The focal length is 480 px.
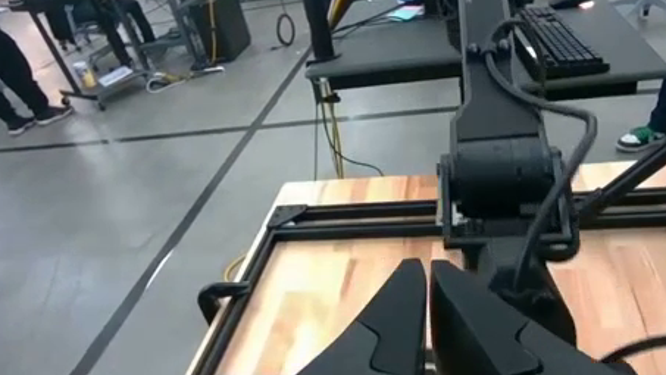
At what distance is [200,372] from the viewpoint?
2.489 feet

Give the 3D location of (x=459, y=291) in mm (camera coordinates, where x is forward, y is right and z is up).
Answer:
(86, 23, -19)

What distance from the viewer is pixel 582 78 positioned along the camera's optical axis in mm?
1544

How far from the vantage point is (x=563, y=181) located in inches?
11.02

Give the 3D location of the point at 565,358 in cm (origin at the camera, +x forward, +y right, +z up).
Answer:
(5.9, 3.0, -2.2)

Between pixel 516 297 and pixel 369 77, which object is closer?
pixel 516 297

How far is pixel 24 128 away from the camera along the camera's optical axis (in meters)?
4.10

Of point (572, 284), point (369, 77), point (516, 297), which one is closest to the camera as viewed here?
point (516, 297)

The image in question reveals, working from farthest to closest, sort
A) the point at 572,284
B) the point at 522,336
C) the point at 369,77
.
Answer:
the point at 369,77 → the point at 572,284 → the point at 522,336

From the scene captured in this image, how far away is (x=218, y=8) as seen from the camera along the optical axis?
425.5 cm

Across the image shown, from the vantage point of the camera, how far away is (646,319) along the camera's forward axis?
2.168 feet

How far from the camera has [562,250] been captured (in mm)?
269

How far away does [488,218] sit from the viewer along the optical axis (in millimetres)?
298

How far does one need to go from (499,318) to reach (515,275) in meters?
0.18

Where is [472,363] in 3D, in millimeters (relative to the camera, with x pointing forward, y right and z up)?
(69, 21, -26)

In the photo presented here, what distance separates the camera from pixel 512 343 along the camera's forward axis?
2.54 inches

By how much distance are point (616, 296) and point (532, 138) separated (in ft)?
1.84

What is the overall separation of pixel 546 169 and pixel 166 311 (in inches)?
76.28

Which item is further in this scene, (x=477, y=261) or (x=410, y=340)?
(x=477, y=261)

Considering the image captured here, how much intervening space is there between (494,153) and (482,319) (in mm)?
241

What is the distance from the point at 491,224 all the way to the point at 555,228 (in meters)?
0.04

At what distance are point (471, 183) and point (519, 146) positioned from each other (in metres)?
0.04
